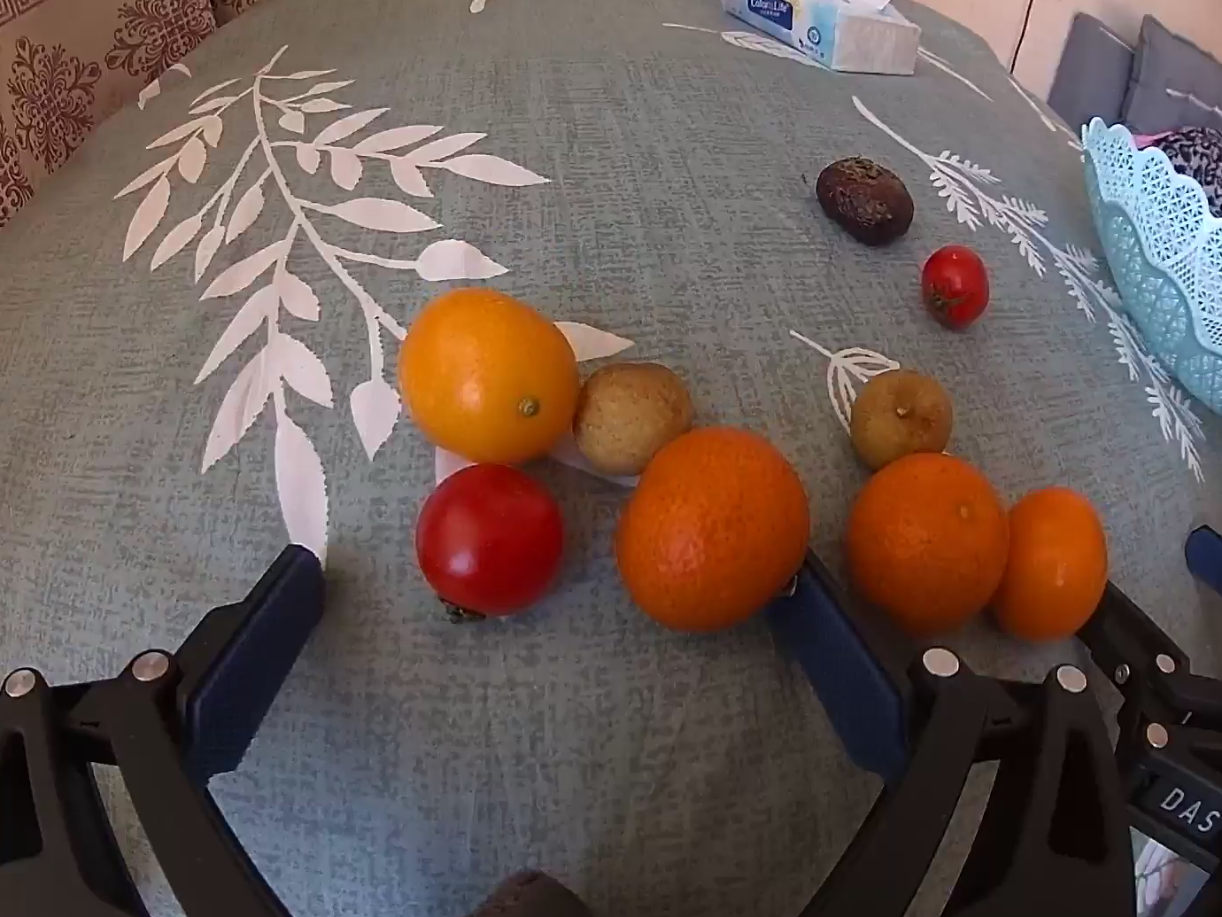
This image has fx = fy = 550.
Operator: Would moving the dark wrinkled fruit at (x=865, y=200) leftward in the camera view bring it horizontally closer to the small brown fruit at (x=632, y=419)?
Robot: yes
Operator: If the camera fired its flash, would the small brown fruit at (x=632, y=419) catch less of that light than the dark wrinkled fruit at (x=865, y=200)?
Robot: no
Operator: To guard the dark wrinkled fruit at (x=865, y=200) against a sideways collision with the yellow-orange citrus, on which side of the dark wrinkled fruit at (x=865, y=200) should a bumper go, left or right?
Robot: left
Operator: Rotate this picture by 180°. Which side is the yellow-orange citrus on relative to the large orange at (x=714, y=524), right or left?
Robot: right
Operator: In this frame rotated by 180 degrees, is the small brown fruit at (x=632, y=419) to the right or left of the small tomato at (x=956, y=287)?
Robot: right
Operator: With image x growing to the right, if the target is the large orange at (x=714, y=524) and the gripper is at the small tomato at (x=956, y=287), is the error (target x minus gripper x) positive or negative?
Robot: negative
